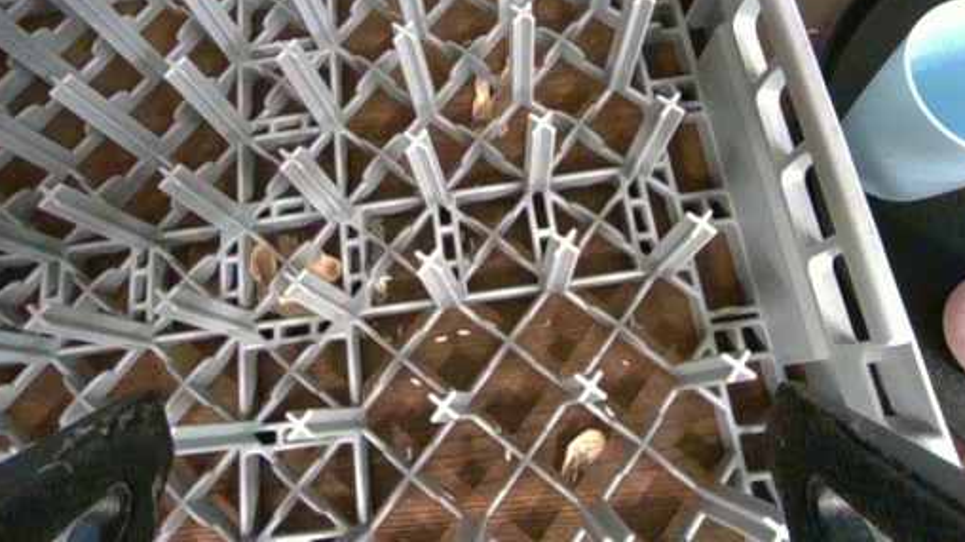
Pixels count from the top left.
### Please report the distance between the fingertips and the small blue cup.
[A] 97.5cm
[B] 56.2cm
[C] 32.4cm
[C] 32.4cm

